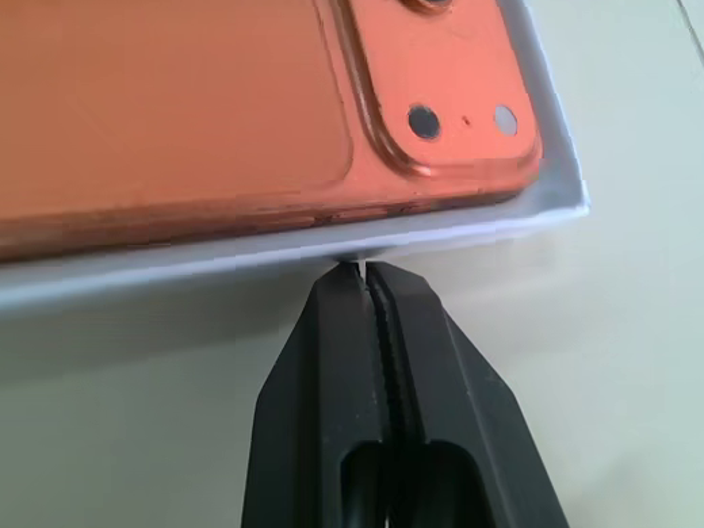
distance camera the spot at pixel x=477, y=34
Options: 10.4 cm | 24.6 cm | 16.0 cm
10.4 cm

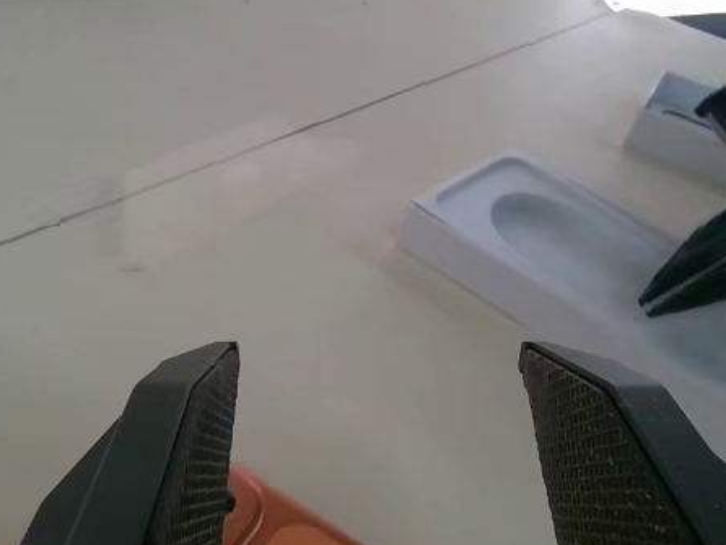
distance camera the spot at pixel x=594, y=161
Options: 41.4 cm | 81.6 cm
41.4 cm

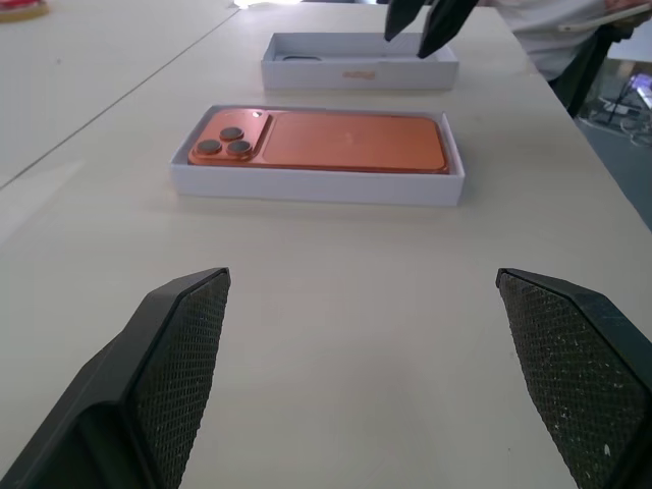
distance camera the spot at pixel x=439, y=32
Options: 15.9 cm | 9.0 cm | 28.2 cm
28.2 cm

